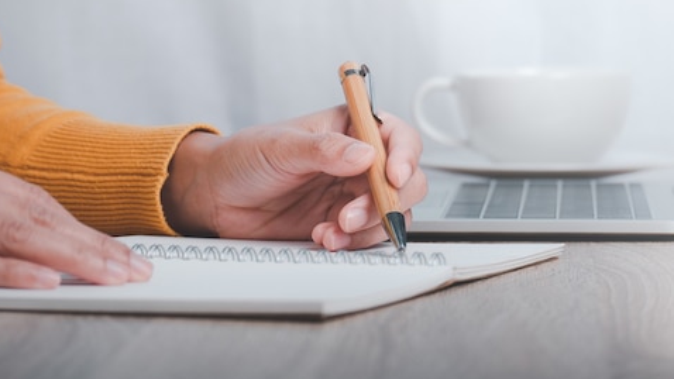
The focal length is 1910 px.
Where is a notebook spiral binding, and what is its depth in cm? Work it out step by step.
Location: (286, 255)
Endpoints: (131, 247), (444, 258)
Size in the image = sqrt((444 - 131)^2 + (258 - 247)^2) = 313 px
Real size: about 18.3 cm
Depth = focal length * real size / size in the image = 1910 * 18.3 / 313 = 111.7 cm
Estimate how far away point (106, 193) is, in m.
1.317
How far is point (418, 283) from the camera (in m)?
1.024
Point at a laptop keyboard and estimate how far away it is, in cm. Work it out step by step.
Location: (549, 199)
Endpoints: (453, 200), (646, 200)
Size in the image = 646 - 453 = 193 px
Real size: about 13.8 cm
Depth = focal length * real size / size in the image = 1910 * 13.8 / 193 = 136.6 cm
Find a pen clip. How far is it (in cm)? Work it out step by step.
Location: (370, 83)
Endpoints: (363, 64), (381, 124)
Size in the image = sqrt((381 - 363)^2 + (124 - 64)^2) = 63 px
Real size: about 4.2 cm
Depth = focal length * real size / size in the image = 1910 * 4.2 / 63 = 127.3 cm
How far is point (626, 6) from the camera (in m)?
1.748
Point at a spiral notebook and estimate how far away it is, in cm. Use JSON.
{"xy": [237, 282], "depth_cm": 103.5}
